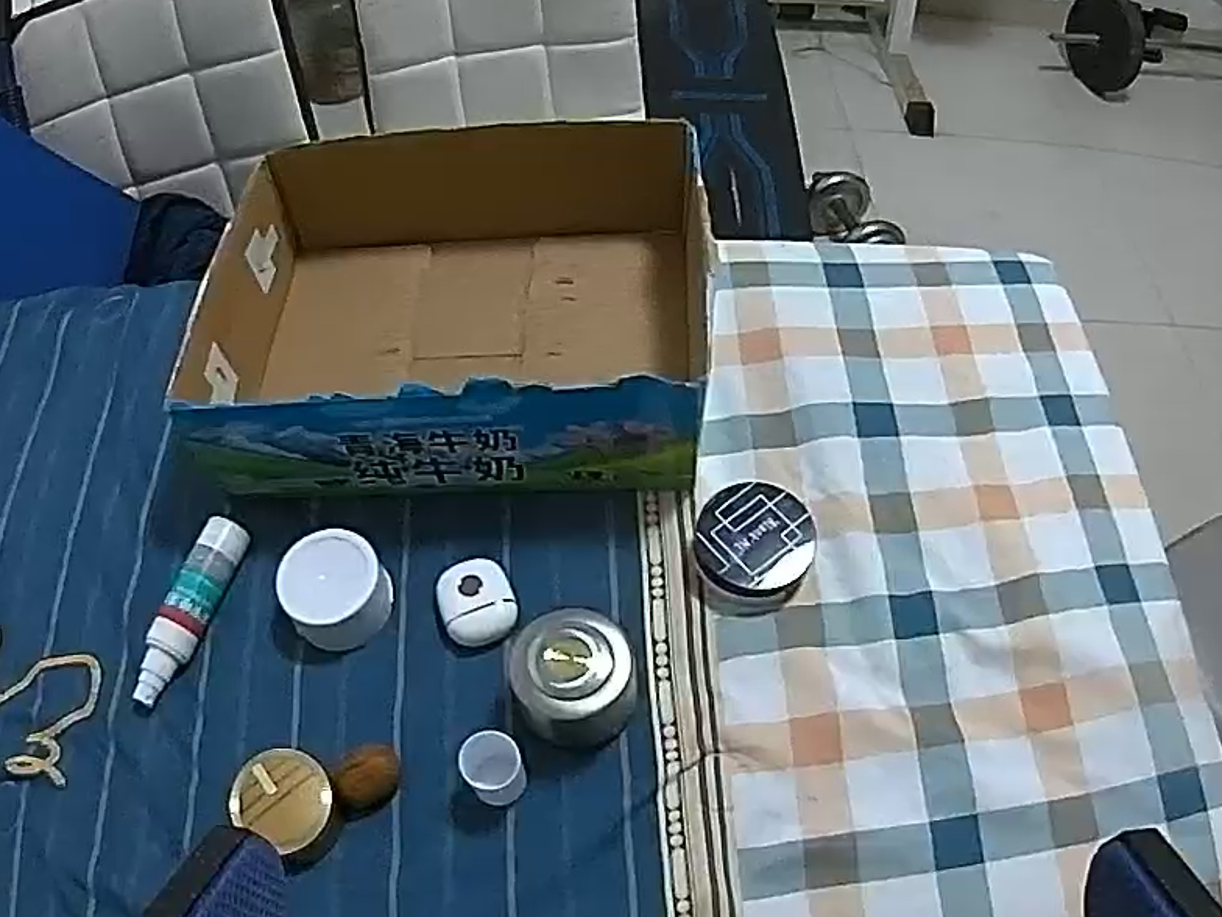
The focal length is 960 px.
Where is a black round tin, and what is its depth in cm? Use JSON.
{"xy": [756, 543], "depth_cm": 56.0}
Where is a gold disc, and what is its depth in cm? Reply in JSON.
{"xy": [286, 800], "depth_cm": 47.5}
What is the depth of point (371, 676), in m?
0.539
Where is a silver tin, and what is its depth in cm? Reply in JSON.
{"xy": [569, 676], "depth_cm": 49.7}
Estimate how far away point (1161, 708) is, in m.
0.524
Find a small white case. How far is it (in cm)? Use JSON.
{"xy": [476, 602], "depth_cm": 54.6}
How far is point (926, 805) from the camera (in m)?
0.506
